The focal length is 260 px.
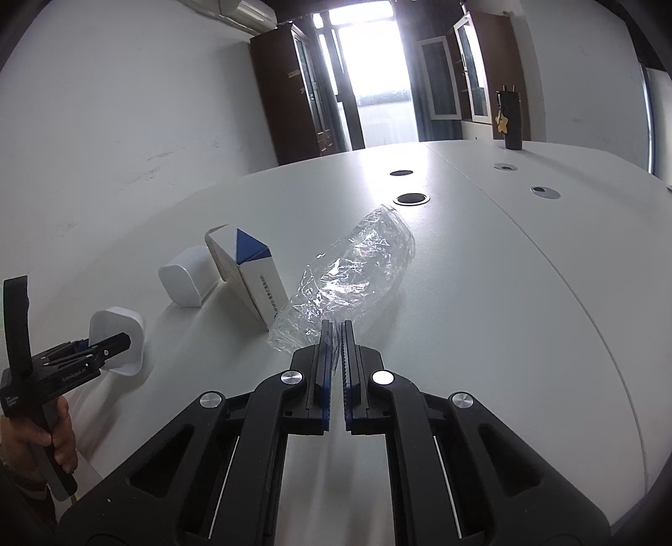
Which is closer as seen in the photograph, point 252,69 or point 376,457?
point 376,457

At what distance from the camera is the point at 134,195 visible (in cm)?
86.6

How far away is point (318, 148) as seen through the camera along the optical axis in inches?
88.12

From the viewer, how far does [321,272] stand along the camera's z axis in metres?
0.15

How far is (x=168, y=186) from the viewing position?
1076mm

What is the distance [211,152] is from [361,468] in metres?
1.74

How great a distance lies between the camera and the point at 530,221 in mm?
286

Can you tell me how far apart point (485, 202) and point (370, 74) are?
3.24 meters

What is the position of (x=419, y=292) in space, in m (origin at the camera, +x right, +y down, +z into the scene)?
(0.079, 0.024, 0.230)

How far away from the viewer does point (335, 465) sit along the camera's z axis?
11.7cm

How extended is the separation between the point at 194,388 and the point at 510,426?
0.789 feet

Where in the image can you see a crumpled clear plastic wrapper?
[353,281]

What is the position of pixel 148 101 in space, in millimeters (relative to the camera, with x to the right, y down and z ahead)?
(-940, -831, 844)

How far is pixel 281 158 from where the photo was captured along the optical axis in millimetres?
2341

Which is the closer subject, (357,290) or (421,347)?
(357,290)

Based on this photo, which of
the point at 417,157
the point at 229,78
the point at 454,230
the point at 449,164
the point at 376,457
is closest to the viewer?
the point at 376,457

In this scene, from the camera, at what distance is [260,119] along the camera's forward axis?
2017mm

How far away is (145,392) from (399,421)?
9.73 inches

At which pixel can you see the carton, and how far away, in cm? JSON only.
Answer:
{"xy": [252, 272], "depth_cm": 20.1}
